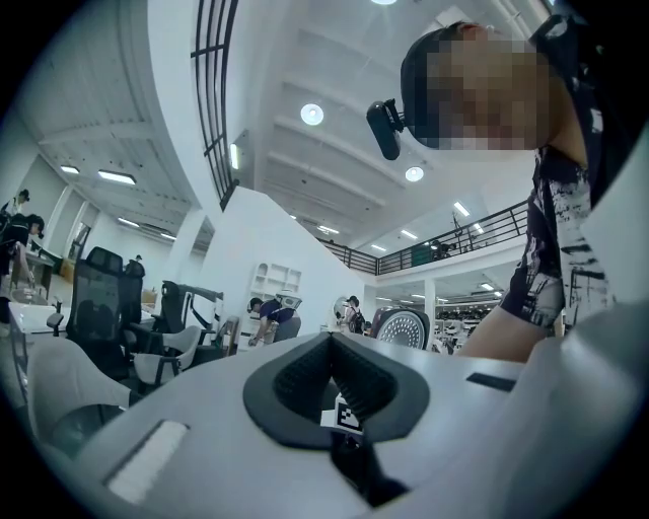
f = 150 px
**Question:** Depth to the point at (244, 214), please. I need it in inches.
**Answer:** around 128.9 in

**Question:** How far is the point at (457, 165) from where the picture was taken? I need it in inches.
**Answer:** around 148.2 in

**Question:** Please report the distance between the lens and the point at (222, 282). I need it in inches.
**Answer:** around 106.7 in

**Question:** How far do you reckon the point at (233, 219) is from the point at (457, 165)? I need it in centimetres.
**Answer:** around 694.7 cm

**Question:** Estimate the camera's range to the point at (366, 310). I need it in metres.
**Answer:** around 7.157 m

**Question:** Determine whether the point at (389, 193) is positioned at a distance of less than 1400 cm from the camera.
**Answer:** yes

